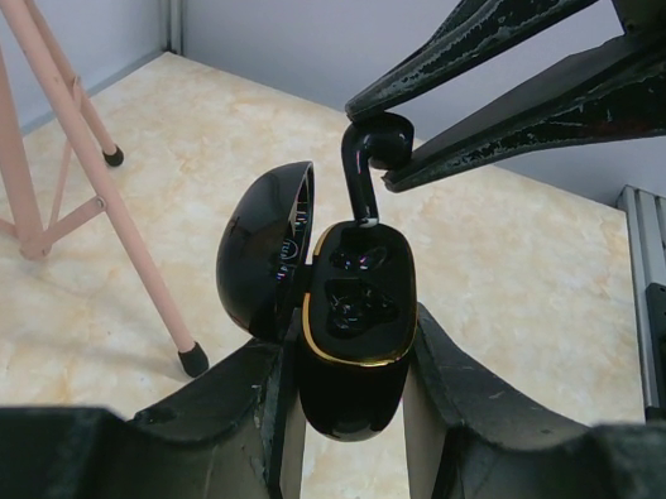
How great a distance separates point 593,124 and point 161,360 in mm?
407

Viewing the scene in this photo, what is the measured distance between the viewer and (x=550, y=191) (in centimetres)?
73.6

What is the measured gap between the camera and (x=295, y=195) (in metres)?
0.113

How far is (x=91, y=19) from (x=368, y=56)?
0.373m

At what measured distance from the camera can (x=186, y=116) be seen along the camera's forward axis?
71.4 cm

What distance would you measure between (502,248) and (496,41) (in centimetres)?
54.6

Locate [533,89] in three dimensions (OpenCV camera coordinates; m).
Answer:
(0.046, -0.037, 0.124)

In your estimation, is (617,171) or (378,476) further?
(617,171)

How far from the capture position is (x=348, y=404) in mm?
103

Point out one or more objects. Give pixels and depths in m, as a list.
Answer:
- lid [264, 252]: 0.099 m
- black charging case [354, 322]: 0.106 m

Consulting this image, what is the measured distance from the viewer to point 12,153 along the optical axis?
0.403 meters

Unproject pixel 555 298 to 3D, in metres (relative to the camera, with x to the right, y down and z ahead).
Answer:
(0.240, 0.053, 0.580)

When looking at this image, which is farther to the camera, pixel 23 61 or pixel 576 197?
pixel 576 197

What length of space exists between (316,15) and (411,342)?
765 mm

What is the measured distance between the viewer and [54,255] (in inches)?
20.00

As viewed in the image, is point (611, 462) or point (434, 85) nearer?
point (611, 462)

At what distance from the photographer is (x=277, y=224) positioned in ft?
0.343

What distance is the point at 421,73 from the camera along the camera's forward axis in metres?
0.120
